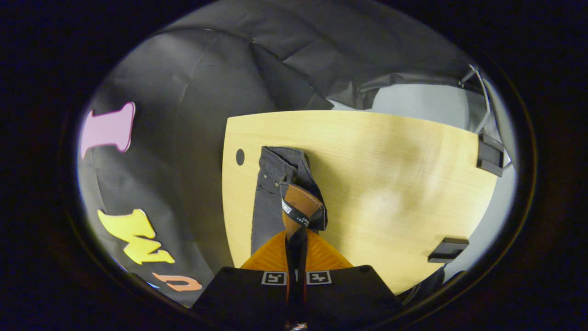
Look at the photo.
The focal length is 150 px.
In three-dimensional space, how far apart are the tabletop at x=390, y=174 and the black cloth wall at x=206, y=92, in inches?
Estimated: 22.9in.

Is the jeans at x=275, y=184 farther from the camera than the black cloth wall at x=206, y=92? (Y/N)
N

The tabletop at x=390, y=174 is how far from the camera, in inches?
7.1in.

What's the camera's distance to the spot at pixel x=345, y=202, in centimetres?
It's about 23.0cm away.

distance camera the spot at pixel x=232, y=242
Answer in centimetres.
Its depth is about 54.3cm.

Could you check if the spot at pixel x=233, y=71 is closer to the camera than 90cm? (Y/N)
Y

